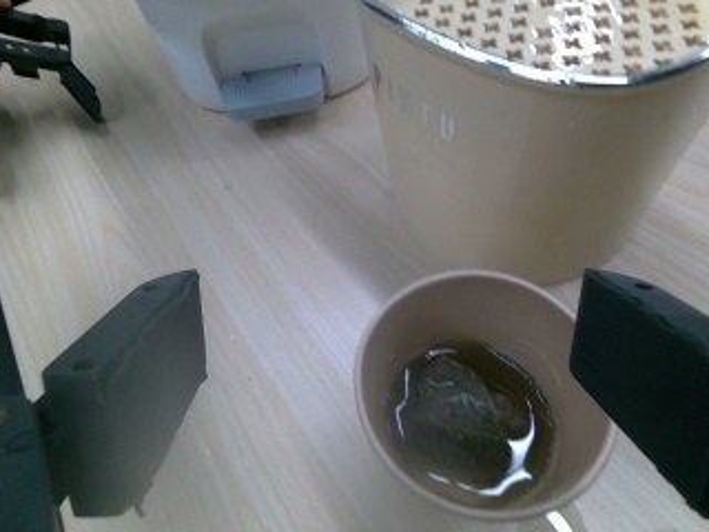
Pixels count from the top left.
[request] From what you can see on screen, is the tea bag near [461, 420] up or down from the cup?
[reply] down
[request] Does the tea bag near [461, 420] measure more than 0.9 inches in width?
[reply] yep
